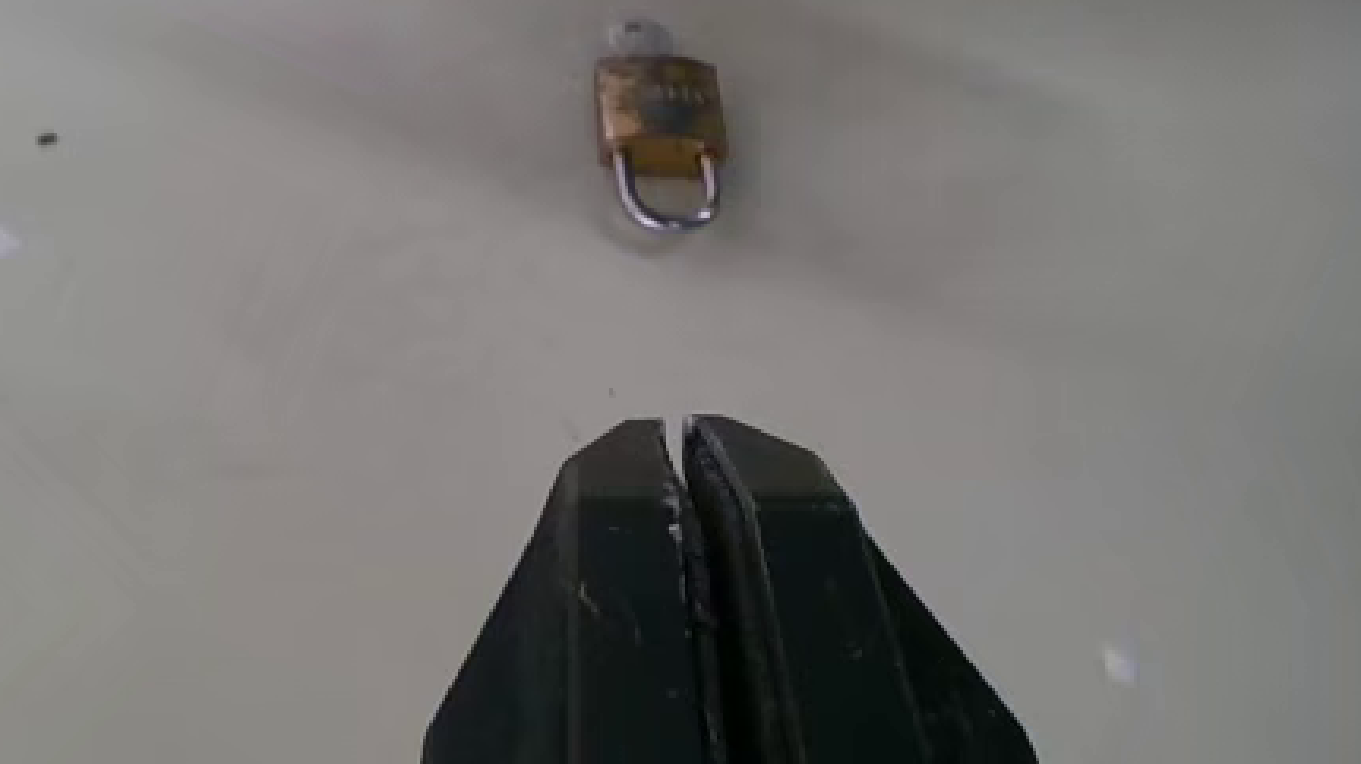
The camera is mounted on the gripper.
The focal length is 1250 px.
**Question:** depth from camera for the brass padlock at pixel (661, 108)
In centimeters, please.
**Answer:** ~22.9 centimeters

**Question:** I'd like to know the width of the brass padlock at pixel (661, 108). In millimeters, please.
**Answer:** ~23 millimeters

